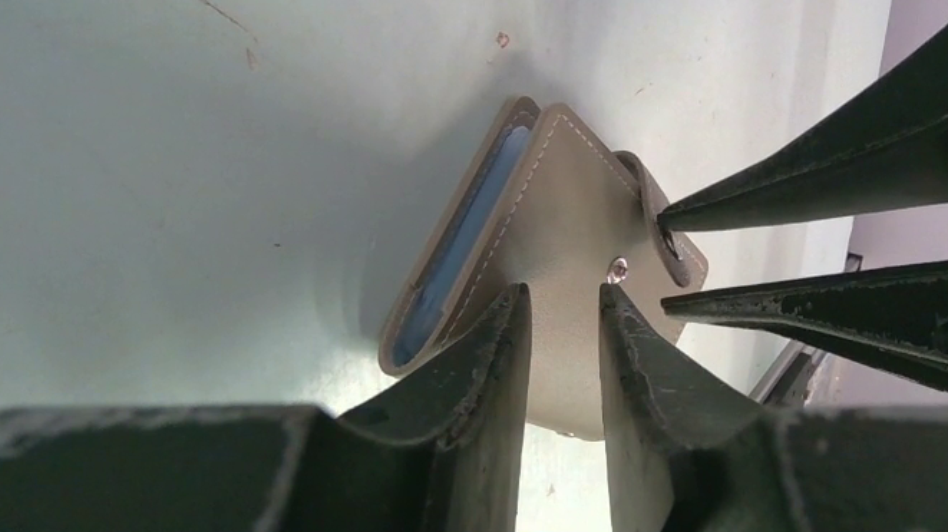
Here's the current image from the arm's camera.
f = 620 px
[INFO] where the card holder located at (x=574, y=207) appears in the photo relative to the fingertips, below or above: above
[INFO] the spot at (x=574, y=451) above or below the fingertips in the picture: below
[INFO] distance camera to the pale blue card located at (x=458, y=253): 14.8 cm
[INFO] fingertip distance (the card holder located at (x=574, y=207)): 2.4 cm
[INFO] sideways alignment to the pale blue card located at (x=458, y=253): 2.5 cm to the left
